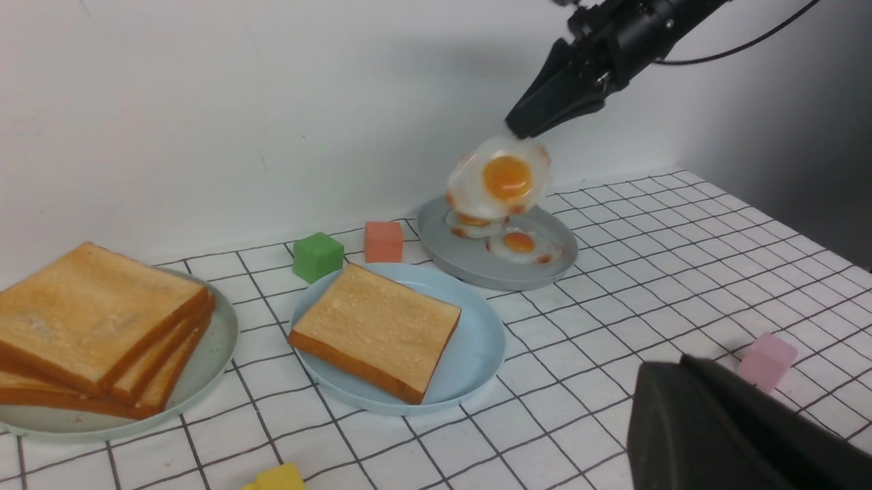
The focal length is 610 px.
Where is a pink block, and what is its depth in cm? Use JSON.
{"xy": [770, 356], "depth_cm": 57.6}
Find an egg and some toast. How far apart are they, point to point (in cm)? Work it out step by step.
Egg: pixel (501, 177), depth ≈ 52.2 cm
Toast: pixel (377, 329), depth ≈ 51.3 cm
Offset across the image ≈ 16.5 cm
Depth offset = 52.2 − 51.3 = 0.9 cm
Distance = √(offset across the image² + depth offset²) = √(16.5² + 0.9²) = 16.5 cm
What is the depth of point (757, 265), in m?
0.812
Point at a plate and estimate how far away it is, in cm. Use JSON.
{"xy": [473, 356], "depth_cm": 56.7}
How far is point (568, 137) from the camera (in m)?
0.834
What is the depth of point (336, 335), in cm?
49.7
